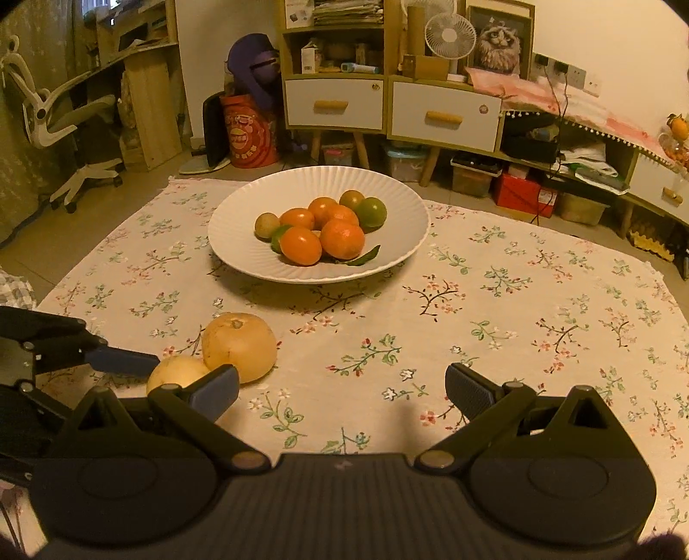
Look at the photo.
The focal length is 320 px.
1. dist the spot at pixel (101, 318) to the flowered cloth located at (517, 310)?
roughly 15.4 in
